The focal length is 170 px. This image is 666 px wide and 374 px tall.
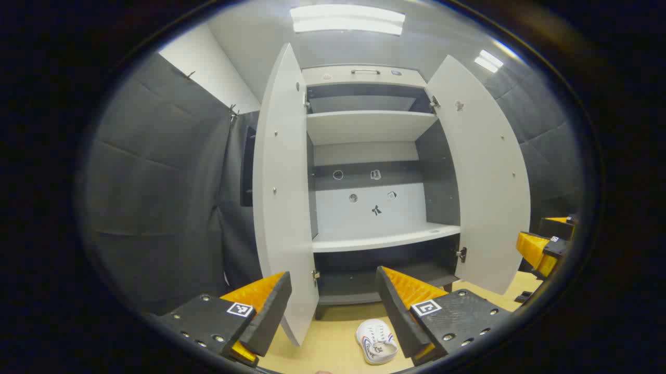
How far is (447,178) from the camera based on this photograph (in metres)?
0.54

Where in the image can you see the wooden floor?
(333, 337)

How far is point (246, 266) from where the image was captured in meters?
0.95

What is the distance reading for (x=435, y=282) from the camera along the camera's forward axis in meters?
0.41

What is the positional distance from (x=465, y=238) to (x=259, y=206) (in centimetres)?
59.1

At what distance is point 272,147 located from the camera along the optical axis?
0.844ft

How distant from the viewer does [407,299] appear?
8.2cm

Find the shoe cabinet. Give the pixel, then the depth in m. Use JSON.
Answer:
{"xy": [372, 171], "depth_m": 0.797}

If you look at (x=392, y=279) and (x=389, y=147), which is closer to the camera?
(x=392, y=279)

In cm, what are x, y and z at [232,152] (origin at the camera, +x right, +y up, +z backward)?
(-77.5, 31.9, -109.4)

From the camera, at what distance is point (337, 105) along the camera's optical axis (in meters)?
0.79

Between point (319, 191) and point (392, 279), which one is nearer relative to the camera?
point (392, 279)

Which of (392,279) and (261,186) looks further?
(261,186)

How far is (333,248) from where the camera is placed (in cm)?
45.9

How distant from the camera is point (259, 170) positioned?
0.706ft

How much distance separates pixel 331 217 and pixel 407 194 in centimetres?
40.1

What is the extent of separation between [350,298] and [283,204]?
0.42m

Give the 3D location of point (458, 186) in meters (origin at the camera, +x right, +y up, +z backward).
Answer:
(0.445, 0.012, -0.467)

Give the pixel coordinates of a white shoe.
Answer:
(376,341)

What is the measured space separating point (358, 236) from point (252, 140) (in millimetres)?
668
